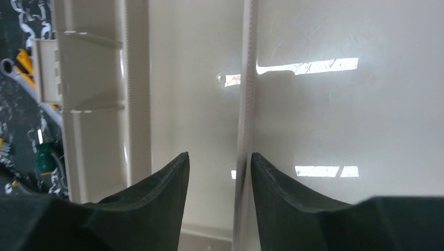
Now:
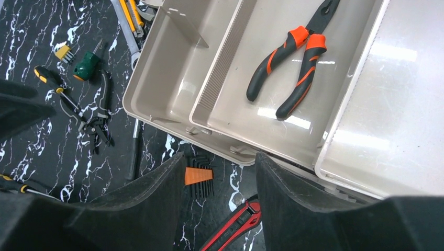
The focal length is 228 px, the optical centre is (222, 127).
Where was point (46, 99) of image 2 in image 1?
[8, 193]
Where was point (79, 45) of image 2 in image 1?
[10, 133]
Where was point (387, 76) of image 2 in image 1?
hidden
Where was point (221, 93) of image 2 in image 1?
hidden
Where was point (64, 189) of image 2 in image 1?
out of view
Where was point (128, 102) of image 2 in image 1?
hidden
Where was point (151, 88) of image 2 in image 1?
[96, 178]
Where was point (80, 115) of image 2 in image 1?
hidden
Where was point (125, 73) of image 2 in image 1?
hidden
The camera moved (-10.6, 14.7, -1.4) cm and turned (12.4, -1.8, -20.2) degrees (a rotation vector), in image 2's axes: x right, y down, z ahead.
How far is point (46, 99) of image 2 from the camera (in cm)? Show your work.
Same point in image 1: (8, 193)
Lens distortion: small
With the camera's turn undone = (8, 193) rotated by (-12.4, 1.8, 20.2) degrees = (-8, 165)
Parallax in y = 165 - 99 = 66 px
Pixels from centre = 165 - 127 = 38 px
Depth = (focal length * move down - pixels from centre * move ahead) / parallax = (228 * 14.7 - 38 * (-1.4)) / 66 = (3351.6 - (-53.2)) / 66 = 3404.8 / 66 = 51.6 cm
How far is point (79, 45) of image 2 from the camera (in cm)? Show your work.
Same point in image 1: (10, 133)
Lens distortion: small
With the camera's turn undone = (10, 133) rotated by (-12.4, 1.8, 20.2) degrees = (26, 110)
Parallax in y = 110 - 45 = 65 px
Pixels from centre = 110 - 127 = -17 px
Depth = (focal length * move down - pixels from centre * move ahead) / parallax = (228 * 14.7 - (-17) * (-1.4)) / 65 = (3351.6 - 23.8) / 65 = 3327.8 / 65 = 51.2 cm
